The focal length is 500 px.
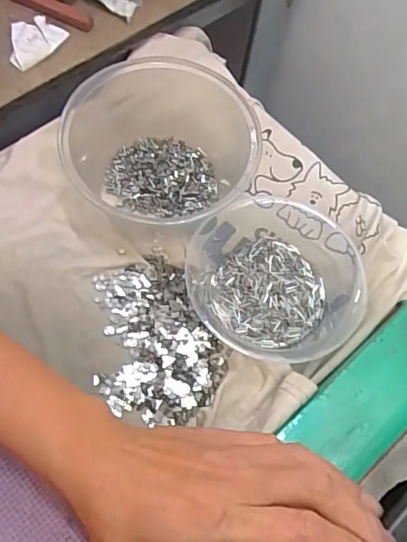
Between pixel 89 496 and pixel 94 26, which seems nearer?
pixel 89 496

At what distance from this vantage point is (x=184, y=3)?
45.2 centimetres

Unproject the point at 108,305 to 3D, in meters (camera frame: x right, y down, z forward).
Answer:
(-0.072, 0.026, 0.377)

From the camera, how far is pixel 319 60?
597mm

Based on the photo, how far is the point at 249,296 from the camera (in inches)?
14.96

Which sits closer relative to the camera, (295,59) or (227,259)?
(227,259)

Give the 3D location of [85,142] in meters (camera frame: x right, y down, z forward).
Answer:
(-0.101, -0.110, 0.417)

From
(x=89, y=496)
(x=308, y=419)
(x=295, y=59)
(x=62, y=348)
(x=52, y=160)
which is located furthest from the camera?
(x=295, y=59)

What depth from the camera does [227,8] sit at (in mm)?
509

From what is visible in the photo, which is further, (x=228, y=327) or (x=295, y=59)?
(x=295, y=59)

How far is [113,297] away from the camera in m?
0.379

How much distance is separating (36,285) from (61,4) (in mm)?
251

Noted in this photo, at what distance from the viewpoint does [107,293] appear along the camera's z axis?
1.246 ft

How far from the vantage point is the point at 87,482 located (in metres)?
0.246

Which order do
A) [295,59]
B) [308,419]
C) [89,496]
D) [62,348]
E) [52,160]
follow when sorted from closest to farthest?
[89,496] → [308,419] → [62,348] → [52,160] → [295,59]

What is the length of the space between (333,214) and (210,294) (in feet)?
0.428

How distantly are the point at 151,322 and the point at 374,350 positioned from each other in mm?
155

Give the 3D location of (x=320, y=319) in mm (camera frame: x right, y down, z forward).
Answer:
(86, 35, 380)

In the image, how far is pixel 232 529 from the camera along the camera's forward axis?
0.225 m

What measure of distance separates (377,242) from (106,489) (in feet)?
0.885

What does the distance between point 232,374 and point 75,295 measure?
0.430ft

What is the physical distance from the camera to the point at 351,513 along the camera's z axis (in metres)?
0.237

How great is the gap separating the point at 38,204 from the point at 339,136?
1.379 ft
